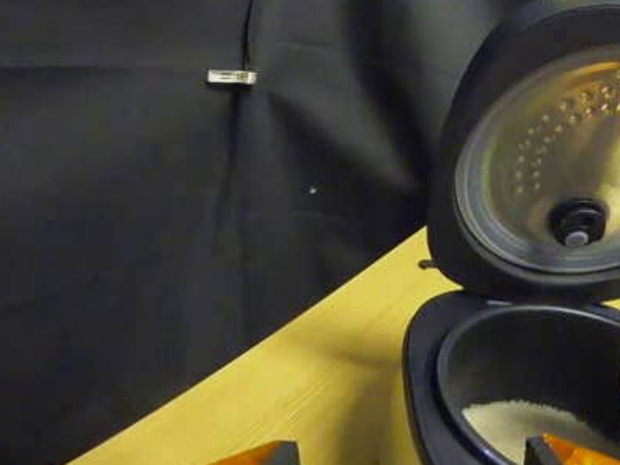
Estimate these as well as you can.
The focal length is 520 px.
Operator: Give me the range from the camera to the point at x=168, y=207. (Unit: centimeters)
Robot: 85.0
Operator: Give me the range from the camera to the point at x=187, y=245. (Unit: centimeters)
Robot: 91.4
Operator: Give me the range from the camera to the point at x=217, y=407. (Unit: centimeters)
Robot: 41.7
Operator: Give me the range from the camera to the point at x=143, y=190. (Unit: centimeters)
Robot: 79.3
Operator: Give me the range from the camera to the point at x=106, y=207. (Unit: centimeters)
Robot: 74.5
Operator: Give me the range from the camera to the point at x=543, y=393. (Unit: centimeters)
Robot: 36.1
